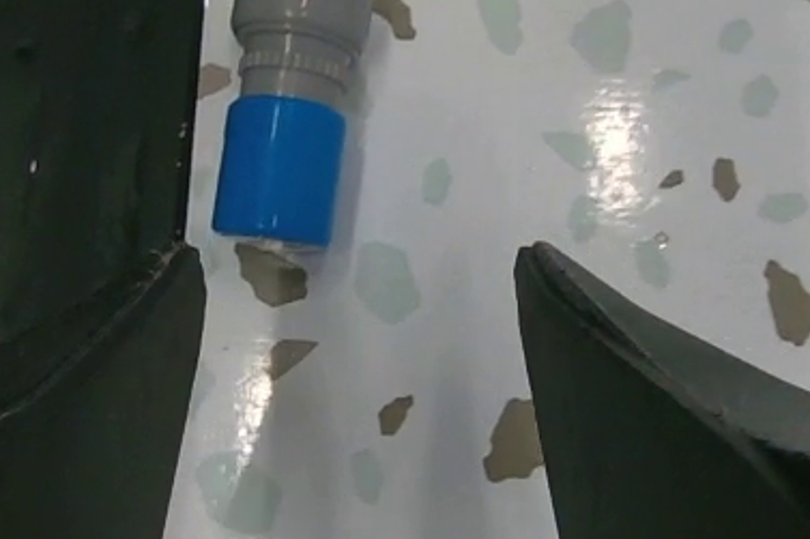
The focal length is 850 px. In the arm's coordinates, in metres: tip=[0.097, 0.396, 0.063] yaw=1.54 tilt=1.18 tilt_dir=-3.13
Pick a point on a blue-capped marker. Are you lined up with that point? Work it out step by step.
Blue-capped marker: pixel (299, 16)
Going straight down, the gripper lands at: (375, 305)
Gap right in the picture ≈ -0.015 m
Gap up in the picture ≈ 0.061 m
Picture right, in the arm's axes = (cos(yaw), sin(yaw)) = (cos(1.54), sin(1.54)) = (0.031, 1.000)
Picture up, in the arm's axes = (-sin(yaw), cos(yaw)) = (-1.000, 0.031)
Move = gap right × picture right + gap up × picture up = -0.015 × (0.031, 1.000) + 0.061 × (-1.000, 0.031) = (-0.061, -0.013) m
Target = tip + move = (0.097, 0.396) + (-0.061, -0.013) = (0.036, 0.383) m
Length of the move = √((-0.061)² + (-0.013)²) = 0.062 m
Lined up (within 0.02 m)? 0.062 ≥ 0.02, so no
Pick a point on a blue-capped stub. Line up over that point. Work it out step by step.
Blue-capped stub: pixel (282, 151)
Going straight down, the gripper lands at: (375, 305)
Gap right in the picture ≈ -0.018 m
Gap up in the picture ≈ 0.030 m
Picture right, in the arm's axes = (cos(yaw), sin(yaw)) = (cos(1.54), sin(1.54)) = (0.031, 1.000)
Picture up, in the arm's axes = (-sin(yaw), cos(yaw)) = (-1.000, 0.031)
Move = gap right × picture right + gap up × picture up = -0.018 × (0.031, 1.000) + 0.030 × (-1.000, 0.031) = (-0.031, -0.017) m
Target = tip + move = (0.097, 0.396) + (-0.031, -0.017) = (0.066, 0.379) m
Length of the move = √((-0.031)² + (-0.017)²) = 0.035 m
Lined up before moving (within 0.02 m)? 0.035 ≥ 0.02, so no
